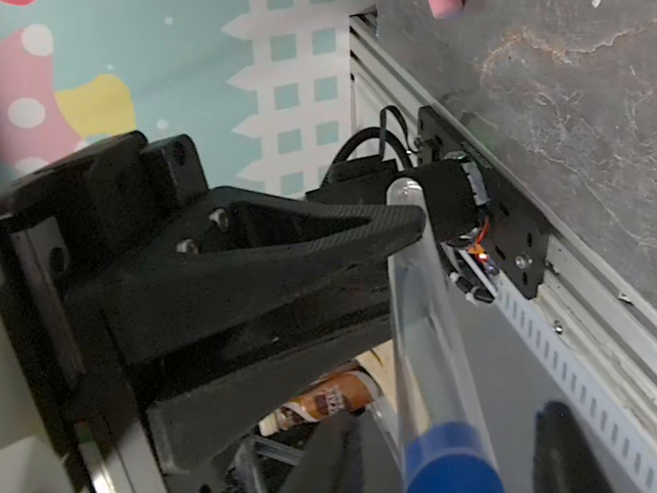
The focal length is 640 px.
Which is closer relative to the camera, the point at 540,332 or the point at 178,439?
the point at 178,439

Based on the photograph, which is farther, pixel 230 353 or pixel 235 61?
pixel 235 61

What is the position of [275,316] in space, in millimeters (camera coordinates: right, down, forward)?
(-13, 16, 193)

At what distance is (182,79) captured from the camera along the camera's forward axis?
738 mm

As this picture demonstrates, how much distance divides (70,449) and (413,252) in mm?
97

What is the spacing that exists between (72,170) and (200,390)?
2.51 inches

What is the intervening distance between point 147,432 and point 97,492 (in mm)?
22

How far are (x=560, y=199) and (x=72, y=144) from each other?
1.760 feet

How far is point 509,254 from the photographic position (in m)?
0.507

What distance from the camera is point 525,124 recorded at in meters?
0.452

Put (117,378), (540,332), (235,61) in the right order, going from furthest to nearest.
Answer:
(235,61)
(540,332)
(117,378)

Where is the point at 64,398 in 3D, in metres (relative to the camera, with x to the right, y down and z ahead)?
(-0.063, 0.032, 0.186)

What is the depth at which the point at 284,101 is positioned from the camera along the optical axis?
2.604ft

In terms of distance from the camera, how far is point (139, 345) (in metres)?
0.178

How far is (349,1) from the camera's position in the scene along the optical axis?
2.447 ft

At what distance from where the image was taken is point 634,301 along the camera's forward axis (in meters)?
0.389

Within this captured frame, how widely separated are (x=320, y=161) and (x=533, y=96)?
453 mm

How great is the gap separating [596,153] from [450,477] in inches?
12.88

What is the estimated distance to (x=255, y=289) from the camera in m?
0.178

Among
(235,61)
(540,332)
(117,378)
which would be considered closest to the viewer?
(117,378)

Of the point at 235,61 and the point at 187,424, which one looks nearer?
the point at 187,424

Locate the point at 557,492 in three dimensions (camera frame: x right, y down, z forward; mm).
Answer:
(28, 27, 81)

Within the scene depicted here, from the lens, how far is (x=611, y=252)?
1.296 ft
